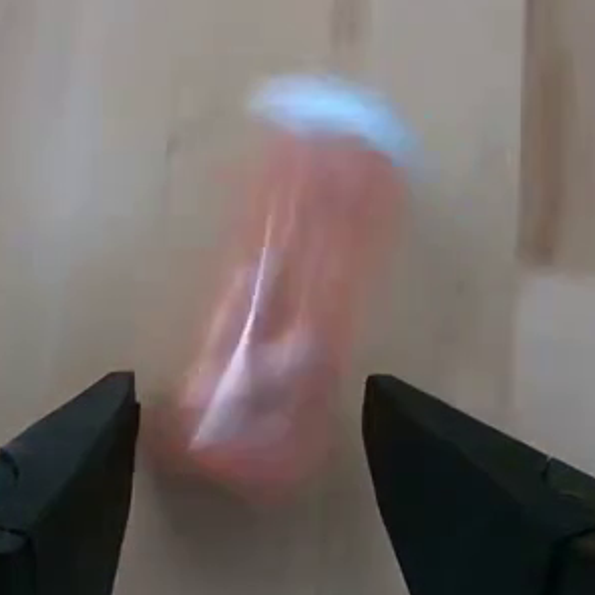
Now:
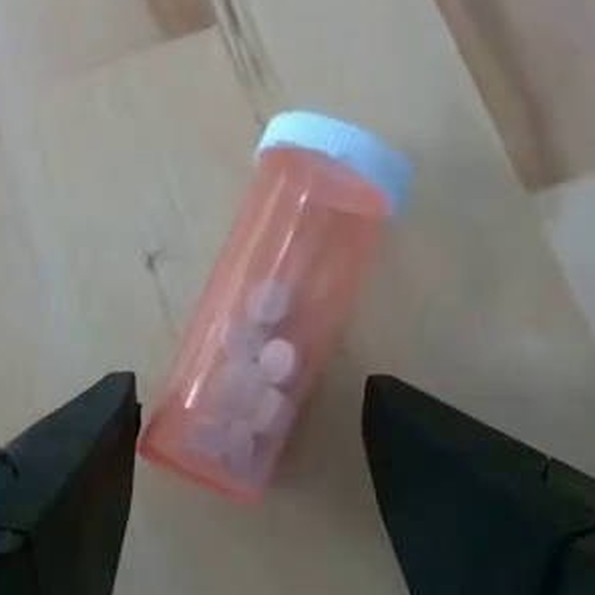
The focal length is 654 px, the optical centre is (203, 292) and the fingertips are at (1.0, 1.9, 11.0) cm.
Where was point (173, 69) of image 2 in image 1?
out of view
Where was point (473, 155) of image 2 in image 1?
[491, 207]
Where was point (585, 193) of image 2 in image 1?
[558, 287]
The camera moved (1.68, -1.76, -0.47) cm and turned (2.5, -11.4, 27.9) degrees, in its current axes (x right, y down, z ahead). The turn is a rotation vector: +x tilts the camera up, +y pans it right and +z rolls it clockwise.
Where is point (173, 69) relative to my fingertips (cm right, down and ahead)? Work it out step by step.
In image 1: out of view, so can't triangulate
Depth ≈ 13.7 cm
Right of the camera = (x - centre x) * depth / focal length = (173 - 203) * 13.7 / 654 = -0.6 cm
Down from the camera = (y - centre y) * depth / focal length = (69 - 292) * 13.7 / 654 = -4.7 cm
Offset = (right, down, depth) - fingertips = (-0.6, -4.7, 13.7) - (1.0, 1.9, 11.0) = (-1.6, -6.6, 2.7) cm
Between the fingers? no
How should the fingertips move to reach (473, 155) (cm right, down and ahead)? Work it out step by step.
In image 1: (491, 207)
Lens distortion: small
With the camera's turn undone = (491, 207) rotated by (-2.5, 11.4, -27.9) degrees = (577, 58)
Disparity in x = 577 - 473 = 104 px
Pixels from centre = 577 - 203 = 374 px
Depth = (focal length * move right - pixels from centre * move ahead) / disparity = (654 * 1.68 - 374 * (-0.47)) / 104 = (1098.72 - (-175.78)) / 104 = 1274.5 / 104 = 12.3 cm
Right of the camera = (x - centre x) * depth / focal length = (473 - 203) * 12.3 / 654 = 5.1 cm
Down from the camera = (y - centre y) * depth / focal length = (155 - 292) * 12.3 / 654 = -2.6 cm
Offset = (right, down, depth) - fingertips = (5.1, -2.6, 12.3) - (1.0, 1.9, 11.0) = (4.1, -4.5, 1.3) cm
Between the fingers? no
